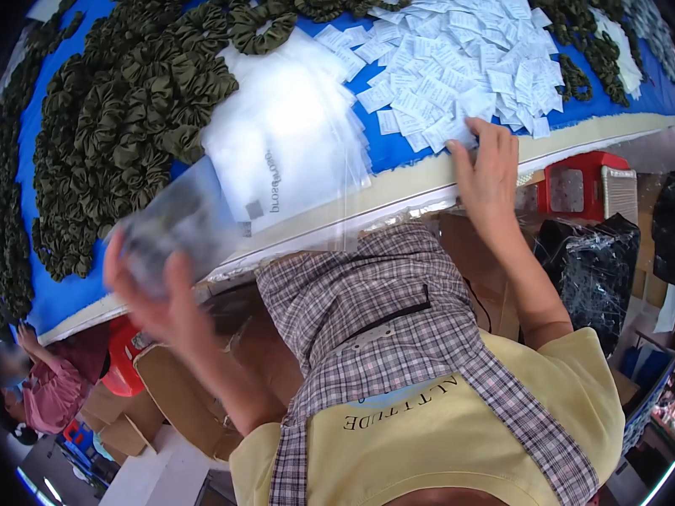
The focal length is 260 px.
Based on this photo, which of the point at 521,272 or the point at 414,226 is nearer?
the point at 521,272

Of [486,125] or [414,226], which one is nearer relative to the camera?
[486,125]

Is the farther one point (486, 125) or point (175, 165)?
point (175, 165)

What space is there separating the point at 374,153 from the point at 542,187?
989 mm

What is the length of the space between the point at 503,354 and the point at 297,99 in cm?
39.0

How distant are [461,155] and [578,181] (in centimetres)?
143.6

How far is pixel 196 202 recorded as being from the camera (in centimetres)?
21.1

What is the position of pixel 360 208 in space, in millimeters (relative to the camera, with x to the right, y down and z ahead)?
(29, -57, 323)

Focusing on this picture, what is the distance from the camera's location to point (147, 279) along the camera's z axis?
18.9 centimetres

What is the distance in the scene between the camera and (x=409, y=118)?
0.942 ft

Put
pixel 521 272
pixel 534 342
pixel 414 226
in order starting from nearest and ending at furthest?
pixel 521 272
pixel 534 342
pixel 414 226

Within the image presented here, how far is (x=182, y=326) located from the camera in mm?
203

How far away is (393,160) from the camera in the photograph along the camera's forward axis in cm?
31.0

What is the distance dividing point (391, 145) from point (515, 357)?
0.950 ft

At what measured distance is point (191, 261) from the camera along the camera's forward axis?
0.21 metres

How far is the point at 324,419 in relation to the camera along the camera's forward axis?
22.6 cm

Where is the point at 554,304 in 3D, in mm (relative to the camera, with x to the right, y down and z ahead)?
(311, 78, 270)

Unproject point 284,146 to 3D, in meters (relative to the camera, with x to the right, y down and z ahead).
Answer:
(-0.069, -0.136, 0.308)

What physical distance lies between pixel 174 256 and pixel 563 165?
66.20 inches

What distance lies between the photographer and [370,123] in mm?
301

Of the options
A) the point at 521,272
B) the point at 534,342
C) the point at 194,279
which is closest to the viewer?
the point at 194,279

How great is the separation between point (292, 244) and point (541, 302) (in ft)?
1.18

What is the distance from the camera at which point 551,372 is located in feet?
0.54
